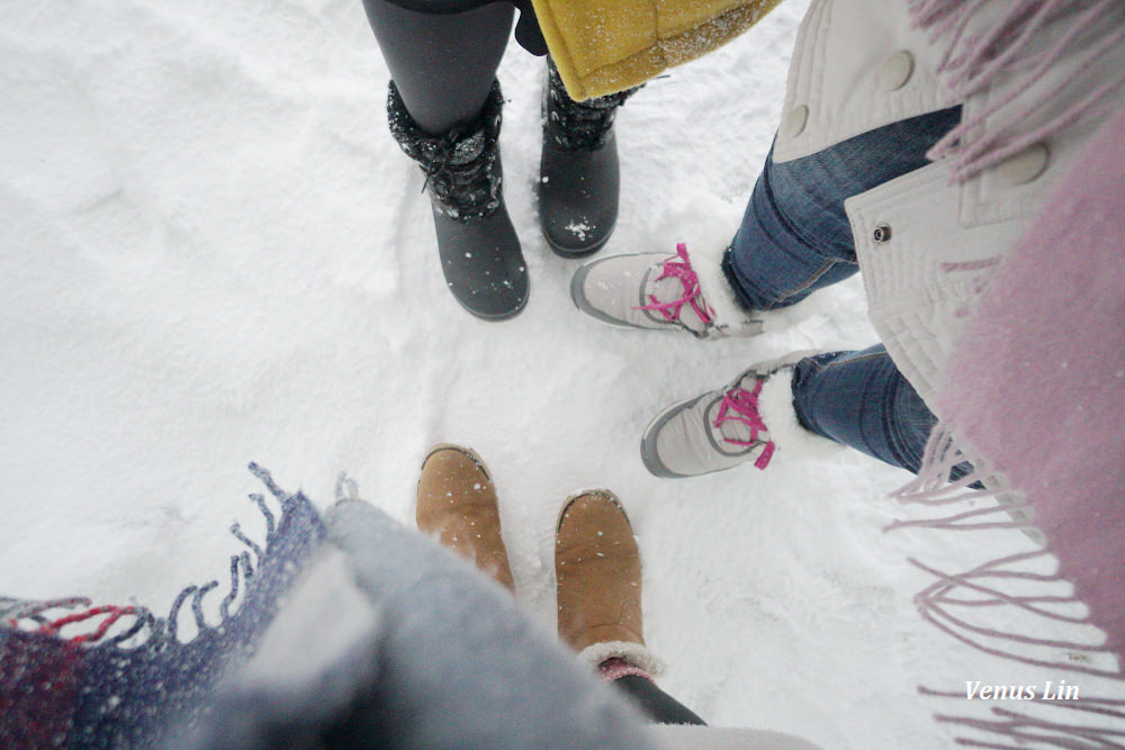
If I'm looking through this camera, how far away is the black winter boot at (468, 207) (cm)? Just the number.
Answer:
73.9
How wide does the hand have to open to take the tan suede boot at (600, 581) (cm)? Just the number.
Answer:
10.0
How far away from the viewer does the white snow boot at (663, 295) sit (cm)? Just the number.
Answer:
79.8
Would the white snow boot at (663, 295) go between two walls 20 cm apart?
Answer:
Yes.
